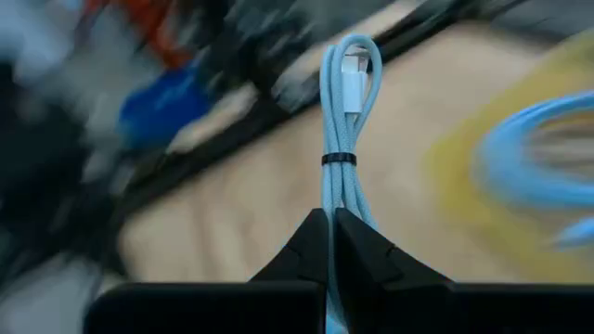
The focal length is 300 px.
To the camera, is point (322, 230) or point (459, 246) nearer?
point (322, 230)

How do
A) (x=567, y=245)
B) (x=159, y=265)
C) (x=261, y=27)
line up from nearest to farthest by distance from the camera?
(x=567, y=245) < (x=159, y=265) < (x=261, y=27)

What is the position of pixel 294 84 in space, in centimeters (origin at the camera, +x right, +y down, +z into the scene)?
(-0.6, -14.5, 51.6)

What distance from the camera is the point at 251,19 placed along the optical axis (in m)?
0.440

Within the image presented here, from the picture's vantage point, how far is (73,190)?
0.666ft

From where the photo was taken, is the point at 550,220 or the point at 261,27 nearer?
the point at 550,220

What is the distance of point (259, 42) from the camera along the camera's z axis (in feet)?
1.461

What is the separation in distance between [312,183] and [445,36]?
35.9 cm

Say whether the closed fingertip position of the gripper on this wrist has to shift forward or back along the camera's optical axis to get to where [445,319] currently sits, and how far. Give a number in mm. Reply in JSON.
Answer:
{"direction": "back", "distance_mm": 73}

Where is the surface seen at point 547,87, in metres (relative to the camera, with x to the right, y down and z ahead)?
(0.306, -0.100, 0.365)

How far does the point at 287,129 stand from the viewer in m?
0.502

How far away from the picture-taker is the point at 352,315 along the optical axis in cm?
7.7

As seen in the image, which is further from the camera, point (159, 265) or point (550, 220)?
point (159, 265)

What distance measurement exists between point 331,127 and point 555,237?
0.861 feet

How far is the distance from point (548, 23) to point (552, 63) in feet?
0.273

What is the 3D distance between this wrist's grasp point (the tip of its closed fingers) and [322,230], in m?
0.026

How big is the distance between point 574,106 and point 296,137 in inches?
13.09

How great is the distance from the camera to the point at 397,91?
46.3cm

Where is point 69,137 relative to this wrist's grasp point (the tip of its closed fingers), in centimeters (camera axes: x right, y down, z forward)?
(-15.8, -3.9, 8.2)

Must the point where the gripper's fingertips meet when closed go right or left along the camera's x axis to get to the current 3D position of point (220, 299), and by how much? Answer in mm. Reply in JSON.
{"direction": "left", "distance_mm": 20}

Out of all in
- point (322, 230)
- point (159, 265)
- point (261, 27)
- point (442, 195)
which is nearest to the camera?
point (322, 230)

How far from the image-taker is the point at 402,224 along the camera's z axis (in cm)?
32.0

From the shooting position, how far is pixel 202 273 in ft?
1.217

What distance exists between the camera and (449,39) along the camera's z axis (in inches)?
19.85

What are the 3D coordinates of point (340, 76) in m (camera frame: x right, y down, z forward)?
(0.017, -0.038, 0.123)

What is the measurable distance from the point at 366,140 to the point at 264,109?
7.53 inches

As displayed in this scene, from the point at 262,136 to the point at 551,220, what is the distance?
39.3 centimetres
